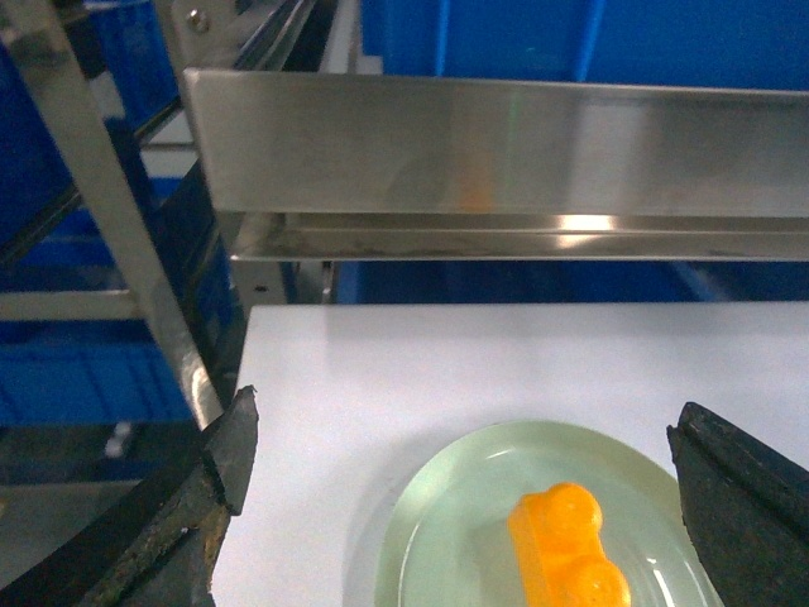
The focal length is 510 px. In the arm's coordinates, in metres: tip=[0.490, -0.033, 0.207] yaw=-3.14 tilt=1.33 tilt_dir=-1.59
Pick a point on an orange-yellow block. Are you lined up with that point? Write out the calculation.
Orange-yellow block: at (565, 569)
Going straight down, the gripper lands: below the picture
Error right in the picture ~ 0.057 m
Error up in the picture ~ 0.020 m
Picture right, in the arm's axes = (cos(yaw), sin(yaw)) = (cos(-3.14), sin(-3.14)) = (-1.000, -0.002)
Picture up, in the arm's axes = (-sin(yaw), cos(yaw)) = (0.002, -1.000)
Move = error right * picture right + error up * picture up = 0.057 * (-1.000, -0.002) + 0.020 * (0.002, -1.000) = (-0.057, -0.020) m
Target = tip + move = (0.490, -0.033) + (-0.057, -0.020) = (0.433, -0.053) m
Length of the move = sqrt((-0.057)**2 + (-0.020)**2) = 0.060 m
Lined up (within 0.02 m)? 0.060 >= 0.02, so no
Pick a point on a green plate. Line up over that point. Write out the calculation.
Green plate: at (448, 555)
Going straight down, the gripper lands: below the picture
Error right in the picture ~ 0.013 m
Error up in the picture ~ 0.042 m
Picture right, in the arm's axes = (cos(yaw), sin(yaw)) = (cos(-3.14), sin(-3.14)) = (-1.000, -0.002)
Picture up, in the arm's axes = (-sin(yaw), cos(yaw)) = (0.002, -1.000)
Move = error right * picture right + error up * picture up = 0.013 * (-1.000, -0.002) + 0.042 * (0.002, -1.000) = (-0.013, -0.042) m
Target = tip + move = (0.490, -0.033) + (-0.013, -0.042) = (0.477, -0.075) m
Length of the move = sqrt((-0.013)**2 + (-0.042)**2) = 0.044 m
Lined up already (within 0.02 m)? 0.044 >= 0.02, so no
